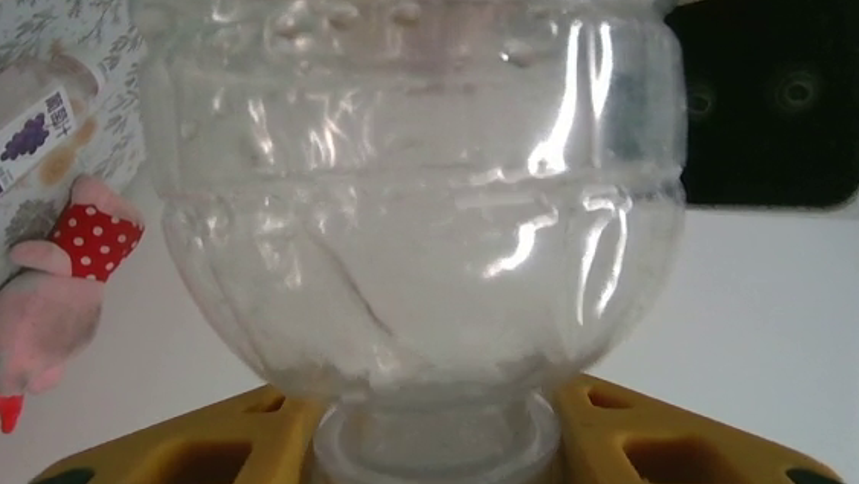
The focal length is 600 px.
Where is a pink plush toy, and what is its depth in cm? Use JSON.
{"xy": [41, 318], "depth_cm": 53.3}
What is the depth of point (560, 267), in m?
0.08
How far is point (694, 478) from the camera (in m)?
0.07
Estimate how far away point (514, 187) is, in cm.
7.3
